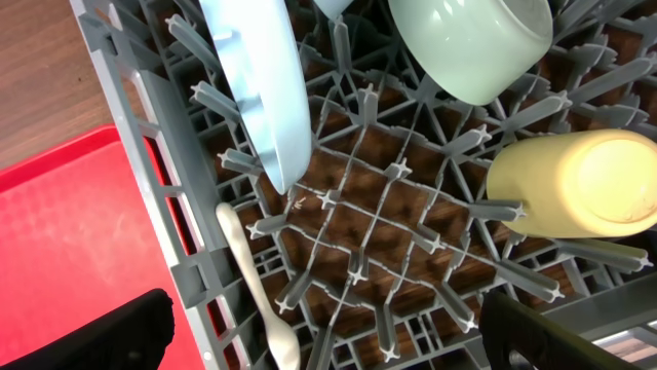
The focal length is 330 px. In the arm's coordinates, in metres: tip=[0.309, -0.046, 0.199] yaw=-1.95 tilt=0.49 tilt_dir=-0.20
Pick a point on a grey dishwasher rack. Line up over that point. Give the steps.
Grey dishwasher rack: pixel (353, 206)
Where the gripper would land: (348, 234)
Error right in the picture: about 0.005 m
Error up in the picture: about 0.026 m
Picture right, in the arm's axes = (cos(yaw), sin(yaw)) = (cos(-1.95), sin(-1.95)) = (-0.370, -0.929)
Picture up, in the arm's axes = (-sin(yaw), cos(yaw)) = (0.929, -0.370)
Move = error right * picture right + error up * picture up = 0.005 * (-0.370, -0.929) + 0.026 * (0.929, -0.370) = (0.022, -0.014) m
Goal = tip + move = (0.309, -0.046) + (0.022, -0.014) = (0.331, -0.060) m
Length of the move = sqrt(0.022^2 + (-0.014)^2) = 0.026 m
Lined up to begin with (within 0.02 m)? 0.026 >= 0.02, so no
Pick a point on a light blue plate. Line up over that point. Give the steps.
Light blue plate: pixel (261, 83)
Where the gripper would land: (348, 234)
Error right in the picture: about -0.027 m
Error up in the picture: about 0.074 m
Picture right, in the arm's axes = (cos(yaw), sin(yaw)) = (cos(-1.95), sin(-1.95)) = (-0.370, -0.929)
Picture up, in the arm's axes = (-sin(yaw), cos(yaw)) = (0.929, -0.370)
Move = error right * picture right + error up * picture up = -0.027 * (-0.370, -0.929) + 0.074 * (0.929, -0.370) = (0.079, -0.002) m
Goal = tip + move = (0.309, -0.046) + (0.079, -0.002) = (0.388, -0.048) m
Length of the move = sqrt(0.079^2 + (-0.002)^2) = 0.079 m
Lined up to begin with (within 0.02 m)? 0.079 >= 0.02, so no
